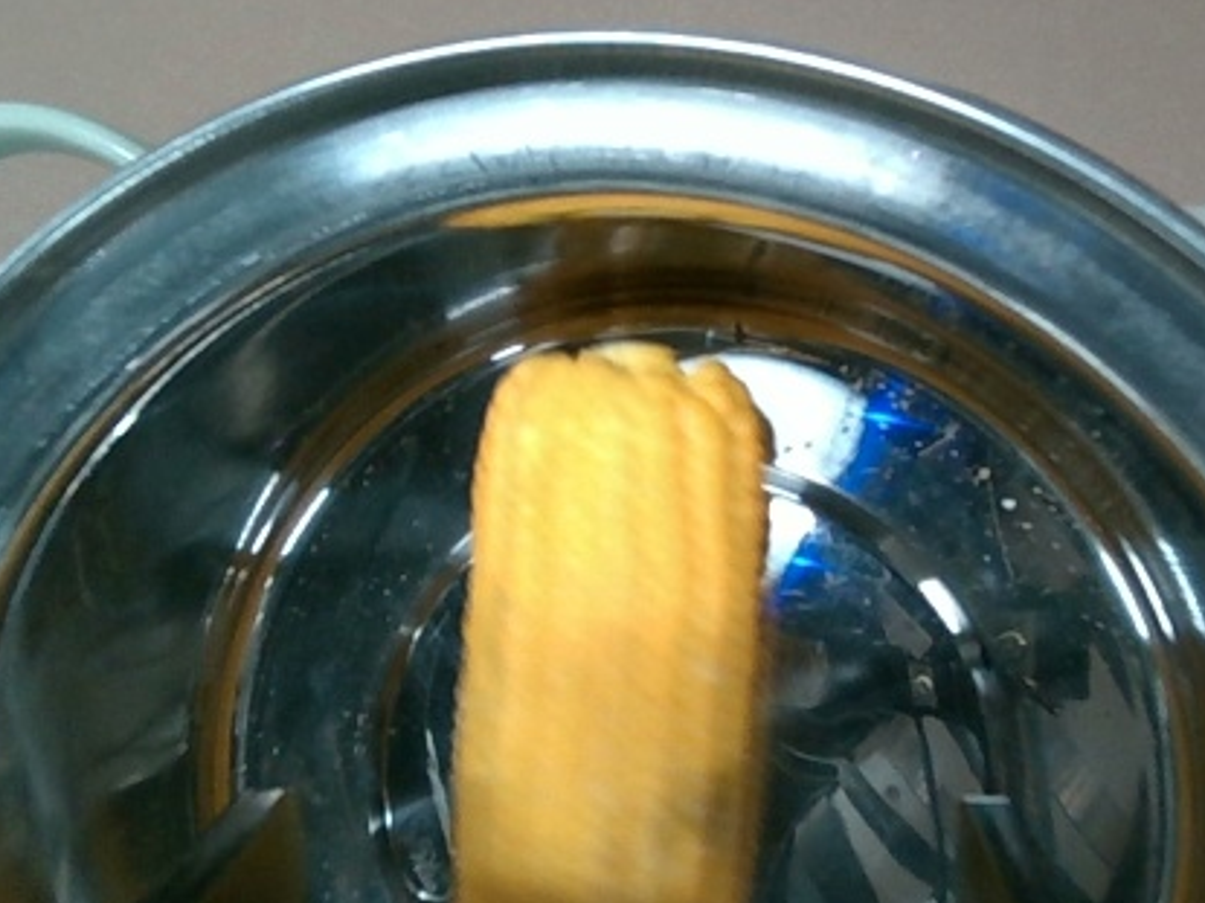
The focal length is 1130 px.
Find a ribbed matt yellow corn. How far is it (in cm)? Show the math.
Pixel: (608, 701)
Edge pixels: (456, 722), (764, 734)
Apparent span = √((764 − 456)² + (734 − 722)²) = 308 px
True span ≈ 4.6 cm
Distance from the camera = focal length × true span ÷ apparent span = 1130 × 4.6 ÷ 308 = 16.9 cm
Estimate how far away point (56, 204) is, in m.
0.297
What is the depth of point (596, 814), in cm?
16.4
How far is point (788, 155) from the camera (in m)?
0.135
